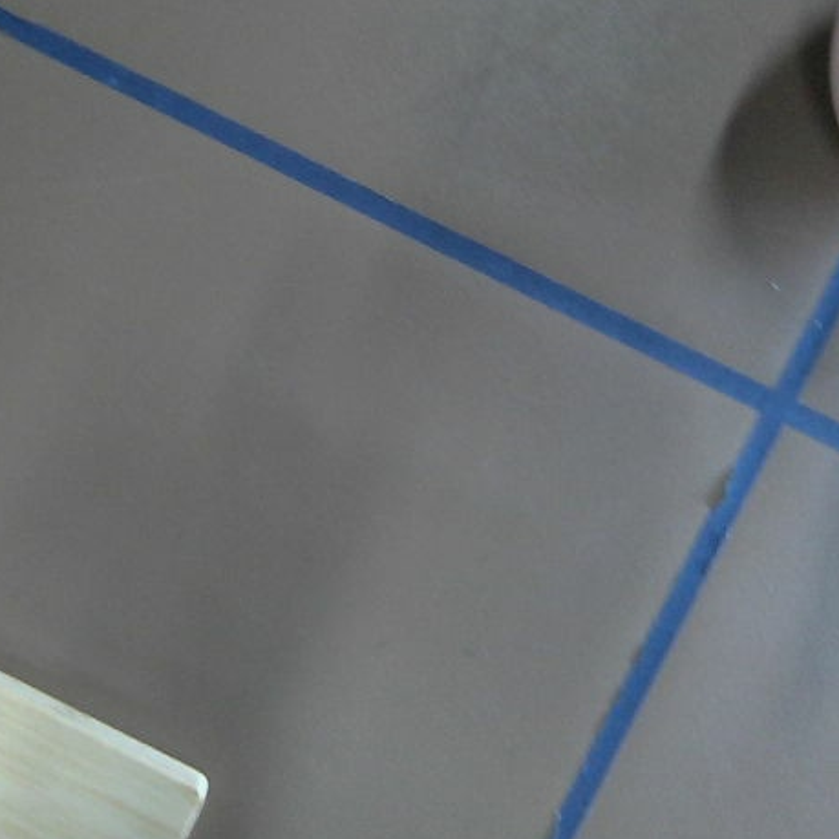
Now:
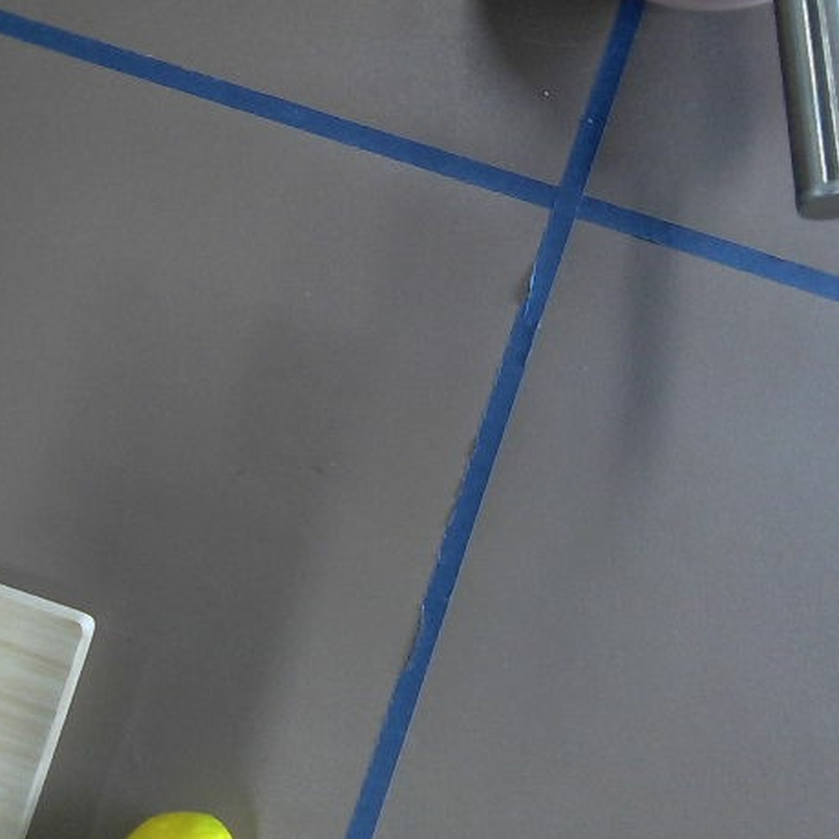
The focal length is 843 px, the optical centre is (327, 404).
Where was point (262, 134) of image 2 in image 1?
[459, 282]
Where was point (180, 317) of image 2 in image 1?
[343, 469]
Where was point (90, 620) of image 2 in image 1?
[204, 783]
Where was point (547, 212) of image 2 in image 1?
[754, 413]
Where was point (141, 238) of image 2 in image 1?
[313, 377]
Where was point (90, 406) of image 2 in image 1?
[234, 552]
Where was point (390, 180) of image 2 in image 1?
[590, 353]
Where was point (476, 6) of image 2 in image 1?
[709, 175]
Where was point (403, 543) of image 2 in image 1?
[550, 749]
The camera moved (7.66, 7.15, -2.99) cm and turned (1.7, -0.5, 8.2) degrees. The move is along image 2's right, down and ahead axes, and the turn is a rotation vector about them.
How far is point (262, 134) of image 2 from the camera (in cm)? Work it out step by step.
In image 1: (459, 282)
Lens distortion: small
Corrected for the turn = (459, 282) rotated by (-1.7, 0.5, -8.2) degrees = (449, 289)
Disparity in x = 449 - 262 = 187 px
Pixels from centre = 449 - 327 = 122 px
Depth = (focal length * move right - pixels from centre * move ahead) / disparity = (843 * 7.66 - 122 * (-2.99)) / 187 = (6457.38 - (-364.78)) / 187 = 6822.16 / 187 = 36.5 cm
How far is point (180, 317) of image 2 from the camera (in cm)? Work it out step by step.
In image 1: (343, 469)
Lens distortion: small
Corrected for the turn = (343, 469) rotated by (-1.7, 0.5, -8.2) degrees = (361, 491)
Disparity in x = 361 - 180 = 181 px
Pixels from centre = 361 - 327 = 34 px
Depth = (focal length * move right - pixels from centre * move ahead) / disparity = (843 * 7.66 - 34 * (-2.99)) / 181 = (6457.38 - (-101.66)) / 181 = 6559.04 / 181 = 36.2 cm
